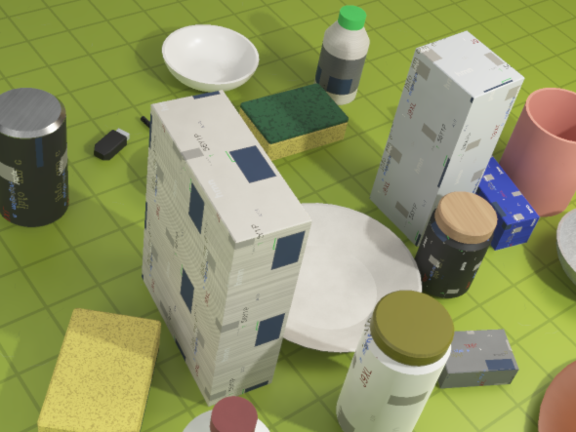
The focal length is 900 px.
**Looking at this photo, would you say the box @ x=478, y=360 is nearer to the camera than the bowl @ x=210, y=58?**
yes

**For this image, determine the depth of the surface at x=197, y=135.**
roughly 67.3 cm

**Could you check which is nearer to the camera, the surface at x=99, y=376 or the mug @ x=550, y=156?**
the surface at x=99, y=376

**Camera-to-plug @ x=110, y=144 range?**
roughly 93.6 cm

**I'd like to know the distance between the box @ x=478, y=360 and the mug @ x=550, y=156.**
roughly 24.6 cm

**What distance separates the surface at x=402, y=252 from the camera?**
roughly 88.2 cm

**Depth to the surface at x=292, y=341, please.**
roughly 78.6 cm

